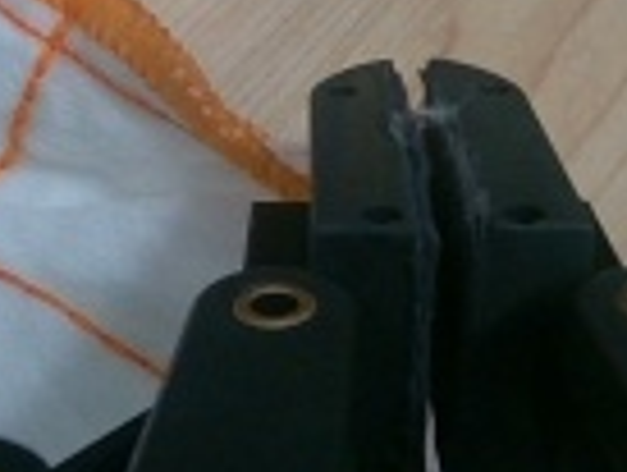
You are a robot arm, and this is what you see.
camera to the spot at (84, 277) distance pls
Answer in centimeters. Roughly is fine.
12 cm
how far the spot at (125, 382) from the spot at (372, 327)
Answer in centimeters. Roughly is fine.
4 cm
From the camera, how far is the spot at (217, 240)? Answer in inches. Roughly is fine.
5 in
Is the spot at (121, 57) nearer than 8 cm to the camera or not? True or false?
false
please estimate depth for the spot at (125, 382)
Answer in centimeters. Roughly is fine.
12 cm
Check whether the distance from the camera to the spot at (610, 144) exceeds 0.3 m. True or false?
false
